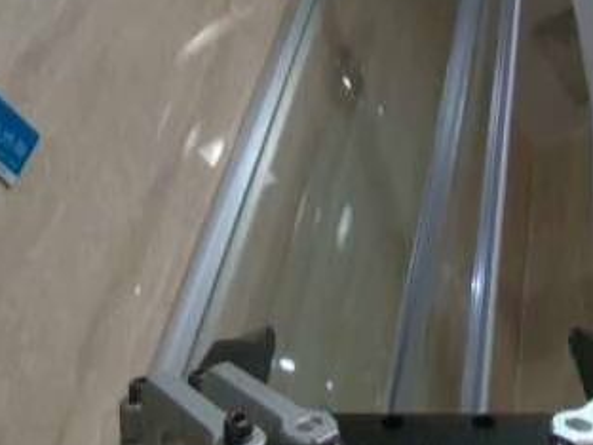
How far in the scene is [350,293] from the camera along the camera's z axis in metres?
0.939

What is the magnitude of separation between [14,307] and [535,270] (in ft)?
3.853

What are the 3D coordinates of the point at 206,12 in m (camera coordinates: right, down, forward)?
(-0.136, -0.242, 0.960)

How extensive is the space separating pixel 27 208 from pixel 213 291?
0.757 ft

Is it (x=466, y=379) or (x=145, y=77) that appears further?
(x=145, y=77)

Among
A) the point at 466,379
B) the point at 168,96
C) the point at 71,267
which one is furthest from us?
the point at 168,96

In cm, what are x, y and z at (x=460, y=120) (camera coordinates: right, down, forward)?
(17.2, -8.0, 63.0)

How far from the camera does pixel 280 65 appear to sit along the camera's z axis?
101.4cm

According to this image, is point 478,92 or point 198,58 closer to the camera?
point 478,92

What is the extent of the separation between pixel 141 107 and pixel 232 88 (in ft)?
0.514

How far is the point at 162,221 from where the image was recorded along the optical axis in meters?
0.857

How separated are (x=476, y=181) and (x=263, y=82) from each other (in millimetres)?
493

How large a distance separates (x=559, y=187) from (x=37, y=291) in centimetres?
127.1

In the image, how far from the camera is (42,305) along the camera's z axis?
743 millimetres

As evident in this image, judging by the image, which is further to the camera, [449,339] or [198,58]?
[198,58]

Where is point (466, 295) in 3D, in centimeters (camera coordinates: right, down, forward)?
(14.7, 4.7, 52.6)

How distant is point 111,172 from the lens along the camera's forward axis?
822mm

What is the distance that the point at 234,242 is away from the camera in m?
0.876

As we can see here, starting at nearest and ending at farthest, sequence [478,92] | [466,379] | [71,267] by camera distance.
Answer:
[466,379] < [478,92] < [71,267]

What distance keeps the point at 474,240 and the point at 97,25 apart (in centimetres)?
54.9

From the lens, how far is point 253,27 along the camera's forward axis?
1.019 meters

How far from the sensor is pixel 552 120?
1.530 m

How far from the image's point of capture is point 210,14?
964mm
